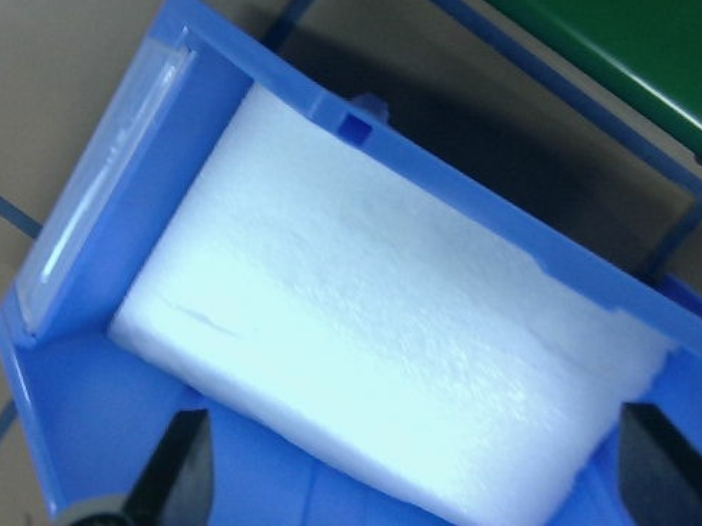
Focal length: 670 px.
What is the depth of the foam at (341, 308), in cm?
35.2
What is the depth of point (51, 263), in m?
0.305
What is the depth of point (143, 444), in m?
0.298
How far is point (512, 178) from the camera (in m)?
0.360
